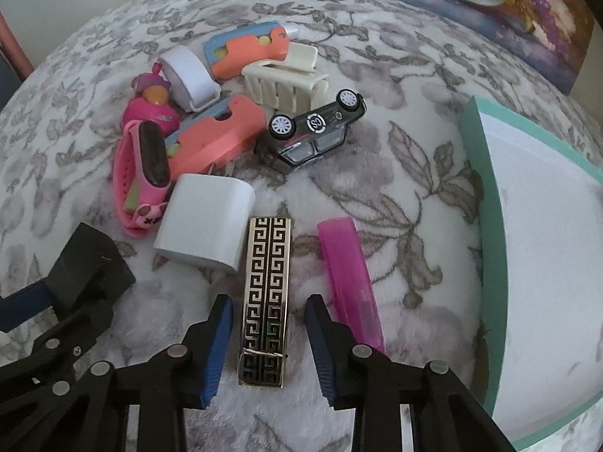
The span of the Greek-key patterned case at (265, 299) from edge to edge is 2 cm.
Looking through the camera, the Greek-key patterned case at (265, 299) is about 11 cm away.
